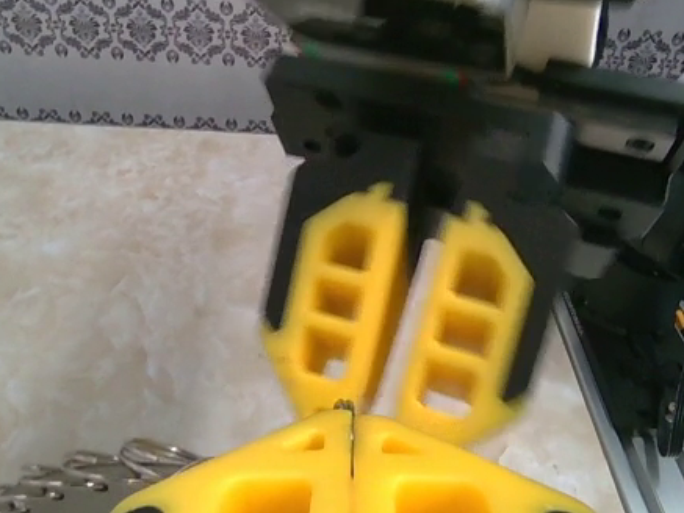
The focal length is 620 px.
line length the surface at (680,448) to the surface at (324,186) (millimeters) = 325
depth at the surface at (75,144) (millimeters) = 588
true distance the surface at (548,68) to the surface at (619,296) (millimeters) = 315
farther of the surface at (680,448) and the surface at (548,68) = surface at (680,448)
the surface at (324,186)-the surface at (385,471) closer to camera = surface at (385,471)
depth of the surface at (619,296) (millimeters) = 406
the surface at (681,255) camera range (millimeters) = 353
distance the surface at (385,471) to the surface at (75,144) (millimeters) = 592
